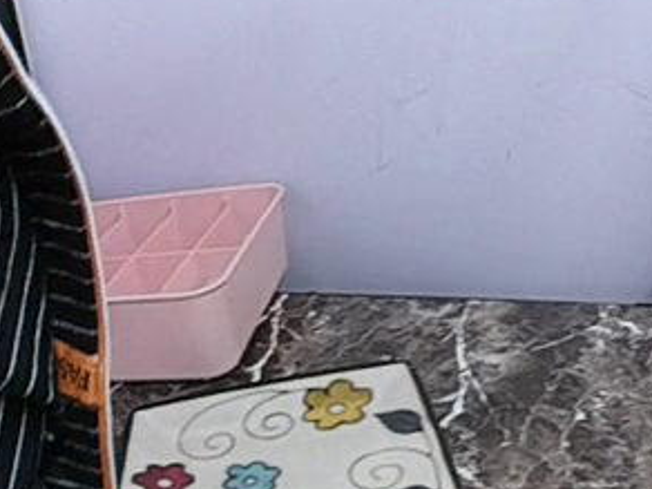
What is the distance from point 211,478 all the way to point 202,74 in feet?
1.414

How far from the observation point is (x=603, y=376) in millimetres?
518

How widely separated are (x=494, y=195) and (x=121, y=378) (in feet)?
1.203

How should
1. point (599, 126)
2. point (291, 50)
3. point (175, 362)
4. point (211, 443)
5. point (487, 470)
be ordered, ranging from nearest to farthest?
point (487, 470)
point (211, 443)
point (175, 362)
point (599, 126)
point (291, 50)

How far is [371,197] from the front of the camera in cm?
73.8

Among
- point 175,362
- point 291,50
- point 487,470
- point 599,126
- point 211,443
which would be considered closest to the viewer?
point 487,470

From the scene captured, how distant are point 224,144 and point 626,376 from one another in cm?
45.5

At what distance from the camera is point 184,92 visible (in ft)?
2.520

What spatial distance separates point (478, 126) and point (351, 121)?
0.392ft

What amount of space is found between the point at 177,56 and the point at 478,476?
51.5cm

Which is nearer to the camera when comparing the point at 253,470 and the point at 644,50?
the point at 253,470

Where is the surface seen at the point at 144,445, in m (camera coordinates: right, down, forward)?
(-0.126, 0.135, 0.502)

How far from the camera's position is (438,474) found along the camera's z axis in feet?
1.398

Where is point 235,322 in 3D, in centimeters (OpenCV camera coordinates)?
(-7.1, 6.1, 60.0)

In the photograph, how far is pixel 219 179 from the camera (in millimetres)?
794

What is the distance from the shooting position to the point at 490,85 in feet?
2.149

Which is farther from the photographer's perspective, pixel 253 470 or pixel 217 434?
pixel 217 434

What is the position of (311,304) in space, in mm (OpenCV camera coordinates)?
(-13, 54, 689)

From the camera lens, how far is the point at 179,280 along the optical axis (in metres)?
0.655

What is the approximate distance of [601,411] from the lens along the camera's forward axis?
0.482 m

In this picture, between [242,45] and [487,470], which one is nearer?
[487,470]

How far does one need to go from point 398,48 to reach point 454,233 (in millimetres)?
182

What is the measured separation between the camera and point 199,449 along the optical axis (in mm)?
496
